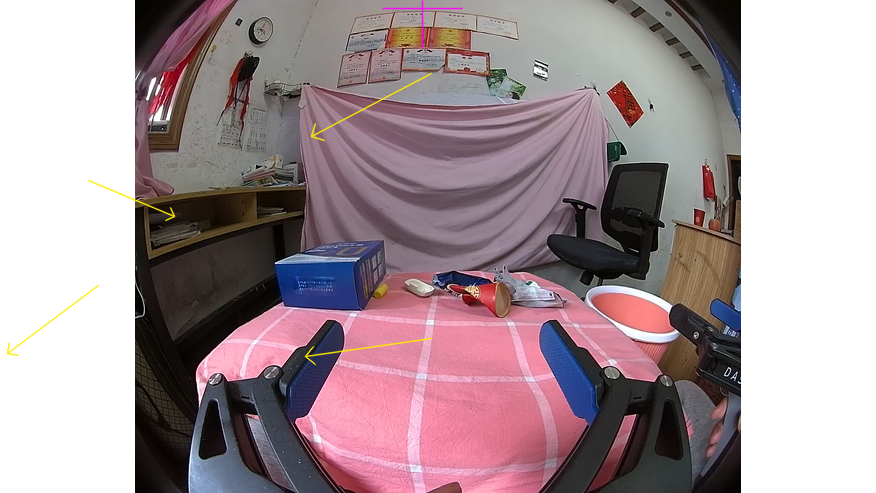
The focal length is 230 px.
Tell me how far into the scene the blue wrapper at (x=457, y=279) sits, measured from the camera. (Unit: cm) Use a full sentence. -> The distance from the camera to the blue wrapper at (x=457, y=279) comes out to 39 cm.
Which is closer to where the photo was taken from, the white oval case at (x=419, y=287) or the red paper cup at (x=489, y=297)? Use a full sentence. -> Between the white oval case at (x=419, y=287) and the red paper cup at (x=489, y=297), the lens is nearest to the red paper cup.
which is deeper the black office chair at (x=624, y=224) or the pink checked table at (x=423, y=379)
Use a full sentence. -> Seen from the camera, of the black office chair at (x=624, y=224) and the pink checked table at (x=423, y=379) the further one is the black office chair.
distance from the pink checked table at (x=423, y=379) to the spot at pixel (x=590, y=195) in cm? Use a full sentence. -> The distance of the pink checked table at (x=423, y=379) from the spot at pixel (x=590, y=195) is about 142 cm.
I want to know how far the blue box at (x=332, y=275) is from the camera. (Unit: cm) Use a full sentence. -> The depth at the blue box at (x=332, y=275) is 30 cm.
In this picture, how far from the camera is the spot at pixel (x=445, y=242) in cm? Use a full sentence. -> The estimated depth of the spot at pixel (x=445, y=242) from the camera is 121 cm.
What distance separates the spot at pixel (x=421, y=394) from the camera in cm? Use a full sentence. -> The spot at pixel (x=421, y=394) lies at roughly 17 cm from the camera.
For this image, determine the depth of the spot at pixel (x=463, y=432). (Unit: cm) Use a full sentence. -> The camera is separated from the spot at pixel (x=463, y=432) by 13 cm.
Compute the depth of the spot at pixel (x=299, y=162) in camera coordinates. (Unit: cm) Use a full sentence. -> The camera is separated from the spot at pixel (x=299, y=162) by 109 cm.
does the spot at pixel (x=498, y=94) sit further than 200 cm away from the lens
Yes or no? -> no
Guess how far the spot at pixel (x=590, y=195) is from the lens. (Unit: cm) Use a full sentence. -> The estimated depth of the spot at pixel (x=590, y=195) from the camera is 115 cm.
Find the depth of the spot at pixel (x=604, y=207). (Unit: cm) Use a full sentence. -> The z-distance from the camera to the spot at pixel (x=604, y=207) is 105 cm.
